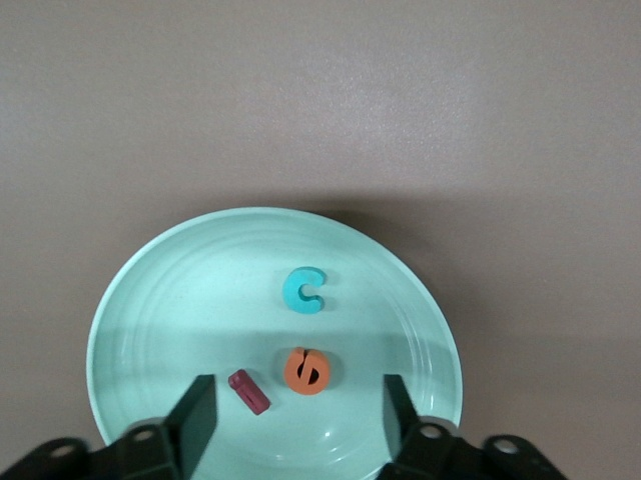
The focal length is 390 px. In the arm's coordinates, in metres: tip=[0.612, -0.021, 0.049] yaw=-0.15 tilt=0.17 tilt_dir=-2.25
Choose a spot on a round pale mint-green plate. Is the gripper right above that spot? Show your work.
Round pale mint-green plate: pixel (194, 307)
Spot straight below the gripper: (313, 334)
Gap right in the picture ≈ -0.066 m
Gap up in the picture ≈ 0.015 m
Picture right, in the arm's axes = (cos(yaw), sin(yaw)) = (cos(-0.15), sin(-0.15)) = (0.989, -0.149)
Picture up, in the arm's axes = (-sin(yaw), cos(yaw)) = (0.149, 0.989)
Move = gap right × picture right + gap up × picture up = -0.066 × (0.989, -0.149) + 0.015 × (0.149, 0.989) = (-0.063, 0.025) m
Target = tip + move = (0.612, -0.021) + (-0.063, 0.025) = (0.549, 0.004) m
Distance to move = √((-0.063)² + 0.025²) = 0.068 m
Lined up (within 0.02 m)? 0.068 ≥ 0.02, so no
